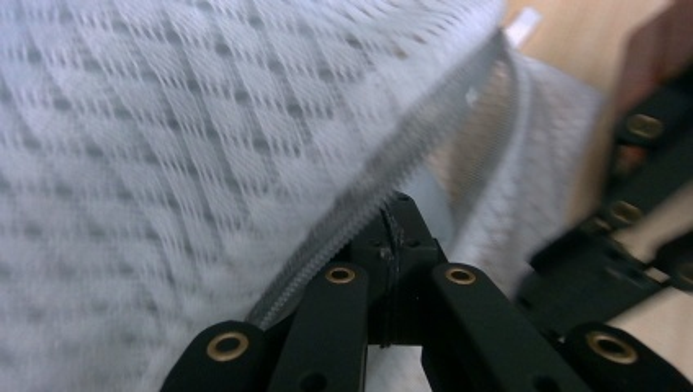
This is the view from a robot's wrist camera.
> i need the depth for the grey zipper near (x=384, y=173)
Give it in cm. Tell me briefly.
Its depth is about 9.4 centimetres.
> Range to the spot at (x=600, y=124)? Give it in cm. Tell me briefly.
Roughly 16.5 centimetres.
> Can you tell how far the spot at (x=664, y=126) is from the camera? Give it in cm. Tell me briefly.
Estimated at 8.4 centimetres.
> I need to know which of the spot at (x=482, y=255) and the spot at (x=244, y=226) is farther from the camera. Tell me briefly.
Looks like the spot at (x=482, y=255).
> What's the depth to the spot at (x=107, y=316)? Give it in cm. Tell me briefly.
8.8 centimetres or so.
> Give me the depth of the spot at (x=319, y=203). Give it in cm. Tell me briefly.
8.8 centimetres.
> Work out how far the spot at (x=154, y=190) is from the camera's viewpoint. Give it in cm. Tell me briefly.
About 9.2 centimetres from the camera.
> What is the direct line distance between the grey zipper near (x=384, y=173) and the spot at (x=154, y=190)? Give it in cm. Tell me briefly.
Approximately 6.1 centimetres.
